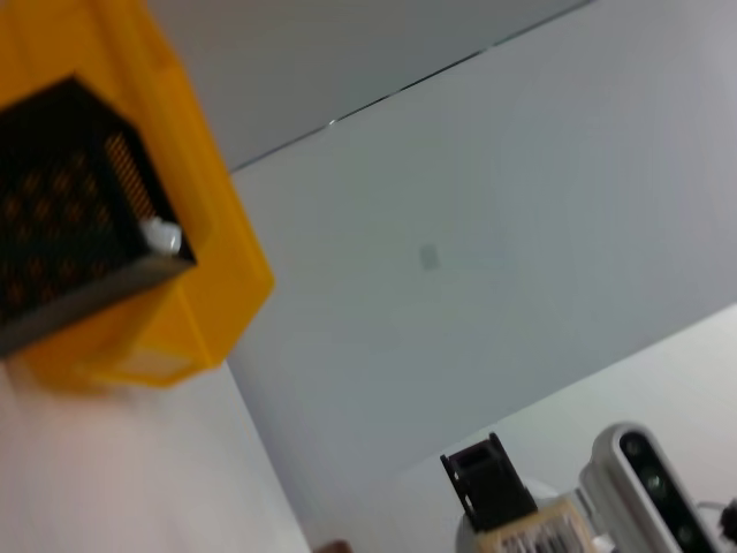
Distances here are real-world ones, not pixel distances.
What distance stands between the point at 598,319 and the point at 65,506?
0.626 m

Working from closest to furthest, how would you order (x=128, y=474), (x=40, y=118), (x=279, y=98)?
(x=40, y=118) → (x=128, y=474) → (x=279, y=98)

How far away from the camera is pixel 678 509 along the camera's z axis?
0.321 meters

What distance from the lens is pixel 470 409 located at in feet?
2.634

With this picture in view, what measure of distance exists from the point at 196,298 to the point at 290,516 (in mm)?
358

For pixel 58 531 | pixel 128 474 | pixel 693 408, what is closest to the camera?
pixel 58 531

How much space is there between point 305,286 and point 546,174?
1.028 ft

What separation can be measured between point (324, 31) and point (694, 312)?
1.683ft

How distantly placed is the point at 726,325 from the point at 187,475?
2.310 m

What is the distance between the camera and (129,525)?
1.293 ft

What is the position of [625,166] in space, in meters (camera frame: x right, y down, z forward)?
(0.310, -0.132, 0.825)

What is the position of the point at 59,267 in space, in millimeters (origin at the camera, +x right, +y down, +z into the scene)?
(-110, -4, 259)

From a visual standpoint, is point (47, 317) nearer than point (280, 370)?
Yes

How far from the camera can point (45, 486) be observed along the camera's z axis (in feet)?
1.094

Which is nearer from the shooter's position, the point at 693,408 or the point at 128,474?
the point at 128,474

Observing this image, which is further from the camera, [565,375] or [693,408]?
[693,408]

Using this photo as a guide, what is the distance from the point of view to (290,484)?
80.3 cm

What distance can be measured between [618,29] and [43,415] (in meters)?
0.768

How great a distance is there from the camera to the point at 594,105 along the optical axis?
2.741ft

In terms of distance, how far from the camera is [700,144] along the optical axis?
823mm

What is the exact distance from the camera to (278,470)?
0.806 meters

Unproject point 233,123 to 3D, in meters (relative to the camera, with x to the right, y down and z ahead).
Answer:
(-0.135, -0.166, 0.747)

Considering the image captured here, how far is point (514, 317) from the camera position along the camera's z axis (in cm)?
81.2
